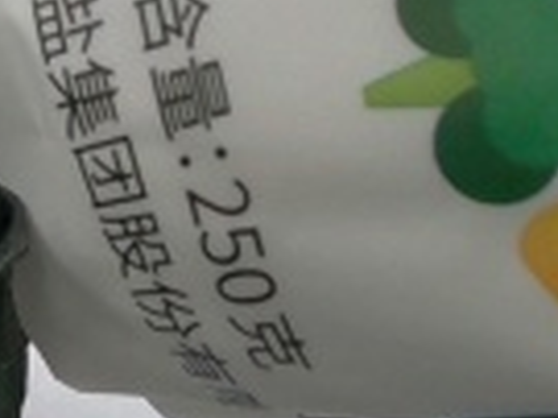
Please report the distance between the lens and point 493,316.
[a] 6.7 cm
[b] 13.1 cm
a
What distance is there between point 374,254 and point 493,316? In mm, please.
9 mm
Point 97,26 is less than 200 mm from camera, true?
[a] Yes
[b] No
a
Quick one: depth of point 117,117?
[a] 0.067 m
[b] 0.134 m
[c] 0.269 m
a
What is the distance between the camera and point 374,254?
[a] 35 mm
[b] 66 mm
b
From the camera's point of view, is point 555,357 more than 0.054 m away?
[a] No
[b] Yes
b
